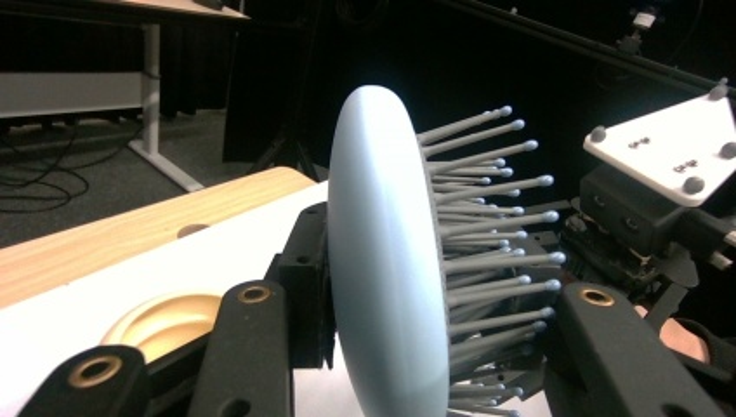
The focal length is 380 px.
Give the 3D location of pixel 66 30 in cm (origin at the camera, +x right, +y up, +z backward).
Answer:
(-105.0, 62.1, -130.4)

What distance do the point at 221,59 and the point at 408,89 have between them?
136.9cm

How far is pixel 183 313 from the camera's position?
0.839 ft

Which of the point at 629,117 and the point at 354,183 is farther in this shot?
the point at 629,117

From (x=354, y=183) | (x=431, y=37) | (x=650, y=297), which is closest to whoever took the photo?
(x=354, y=183)

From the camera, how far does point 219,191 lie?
558 mm

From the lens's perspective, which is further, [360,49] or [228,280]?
[360,49]

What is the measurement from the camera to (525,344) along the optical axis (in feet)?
0.26

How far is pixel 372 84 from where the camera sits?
1401 mm

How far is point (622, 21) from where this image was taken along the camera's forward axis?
1.00 m

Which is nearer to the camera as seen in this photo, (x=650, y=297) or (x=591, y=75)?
(x=650, y=297)

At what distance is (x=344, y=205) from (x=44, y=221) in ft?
5.23

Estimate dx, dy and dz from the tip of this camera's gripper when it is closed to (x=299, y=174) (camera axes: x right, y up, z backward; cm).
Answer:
(-13.2, 6.8, -56.0)

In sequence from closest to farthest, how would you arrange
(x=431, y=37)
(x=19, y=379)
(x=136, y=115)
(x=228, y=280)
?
1. (x=19, y=379)
2. (x=228, y=280)
3. (x=431, y=37)
4. (x=136, y=115)

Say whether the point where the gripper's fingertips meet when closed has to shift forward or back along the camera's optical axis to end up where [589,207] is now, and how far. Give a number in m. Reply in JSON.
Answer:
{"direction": "forward", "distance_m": 0.097}

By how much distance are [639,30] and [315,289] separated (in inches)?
49.44

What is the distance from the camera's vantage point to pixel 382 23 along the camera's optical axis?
131.6 centimetres

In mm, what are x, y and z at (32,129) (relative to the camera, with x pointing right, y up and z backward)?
(-1464, 345, -1629)

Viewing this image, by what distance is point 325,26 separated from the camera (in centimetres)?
138.2

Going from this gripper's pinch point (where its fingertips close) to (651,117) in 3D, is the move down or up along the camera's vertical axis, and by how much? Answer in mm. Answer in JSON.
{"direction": "up", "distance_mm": 55}

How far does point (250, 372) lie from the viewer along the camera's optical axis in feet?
0.18

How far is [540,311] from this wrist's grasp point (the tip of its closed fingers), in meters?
0.05

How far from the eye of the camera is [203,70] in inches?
83.25

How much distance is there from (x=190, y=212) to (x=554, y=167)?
1082mm

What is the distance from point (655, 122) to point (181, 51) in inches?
86.33

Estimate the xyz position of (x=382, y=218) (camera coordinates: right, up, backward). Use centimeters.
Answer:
(0.2, -0.2, -6.2)

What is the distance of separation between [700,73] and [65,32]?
194.9 centimetres
